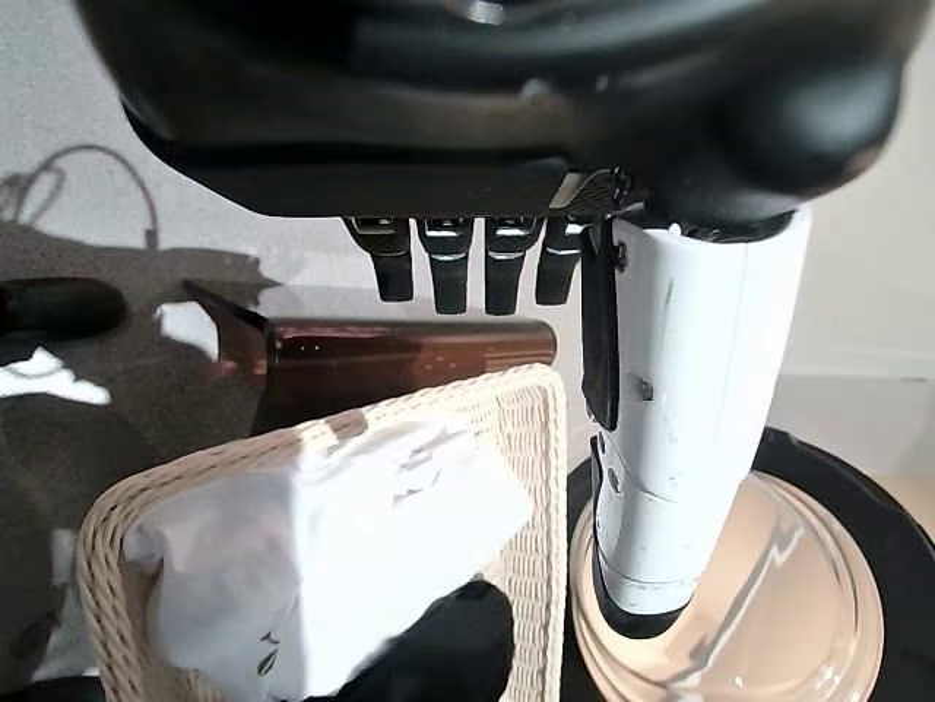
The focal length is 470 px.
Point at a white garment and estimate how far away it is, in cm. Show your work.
Pixel: (303, 559)
Edge pixels: (151, 640), (514, 478)
Apparent size = √((514 - 151)² + (640 - 478)²) = 398 px
True size ≈ 23.5 cm
Distance = focal length · true size / apparent size = 470 · 23.5 / 398 = 27.8 cm
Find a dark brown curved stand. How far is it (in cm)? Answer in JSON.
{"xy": [323, 366], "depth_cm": 30.9}
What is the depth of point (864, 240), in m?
1.309
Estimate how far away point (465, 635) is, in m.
0.321
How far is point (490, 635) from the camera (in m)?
0.329
